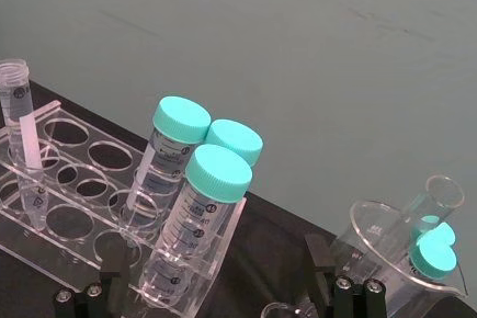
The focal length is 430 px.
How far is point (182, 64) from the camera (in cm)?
80.7
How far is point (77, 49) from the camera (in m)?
0.861
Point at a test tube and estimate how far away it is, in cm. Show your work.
Position in the image: (180, 121)
Endpoints: (139, 226), (189, 100)
Span in pixels = sqrt((189 - 139)**2 + (226 - 100)**2) = 136 px
True span ~ 8.6 cm
Distance from the camera = focal length * true span / span in pixels = 430 * 8.6 / 136 = 27.2 cm
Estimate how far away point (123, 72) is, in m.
0.850
